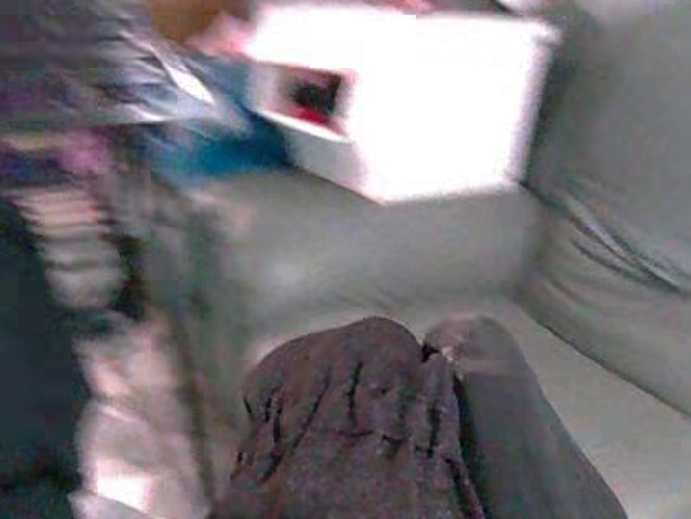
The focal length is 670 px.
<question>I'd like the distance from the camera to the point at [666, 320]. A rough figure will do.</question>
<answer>90 centimeters</answer>
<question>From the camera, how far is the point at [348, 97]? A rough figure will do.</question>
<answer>99 centimeters</answer>
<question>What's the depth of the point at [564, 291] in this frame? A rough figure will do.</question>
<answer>102 centimeters</answer>
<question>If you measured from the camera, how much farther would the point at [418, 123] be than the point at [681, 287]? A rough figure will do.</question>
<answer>16 centimeters</answer>
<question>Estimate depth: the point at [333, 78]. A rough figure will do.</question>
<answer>106 centimeters</answer>
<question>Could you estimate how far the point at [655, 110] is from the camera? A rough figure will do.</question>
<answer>95 centimeters</answer>
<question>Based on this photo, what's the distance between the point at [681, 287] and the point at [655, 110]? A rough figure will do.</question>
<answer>26 centimeters</answer>
